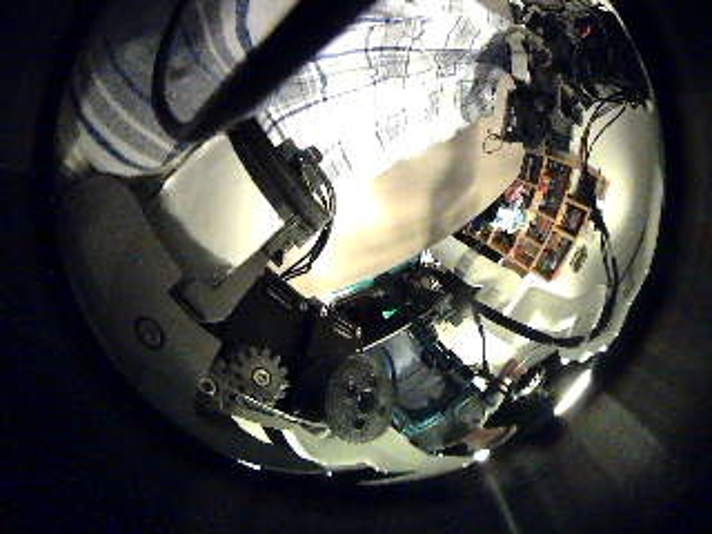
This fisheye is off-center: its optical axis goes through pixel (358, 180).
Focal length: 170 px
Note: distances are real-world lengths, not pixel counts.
(1) I'm wondering how far the spot at (457, 199) is from the spot at (352, 241).
Solution: 26.9 cm
(2) Next: the spot at (403, 119) or the spot at (439, 141), which is closer to the camera?
Solution: The spot at (403, 119)
(3) How much farther into the scene does the spot at (421, 161) lie than the spot at (401, 154)?
Solution: 3.8 cm
(4) Give the 3D distance separating the spot at (401, 154) and the spot at (490, 181).
Solution: 41.2 cm
(5) Depth estimate for the spot at (352, 241), please.
Solution: 25.4 cm
(6) Now find how far the spot at (439, 141) is from the spot at (421, 161).
Solution: 4.6 cm
(7) Is the spot at (457, 199) more than 20 cm from where the picture was taken?
Solution: Yes
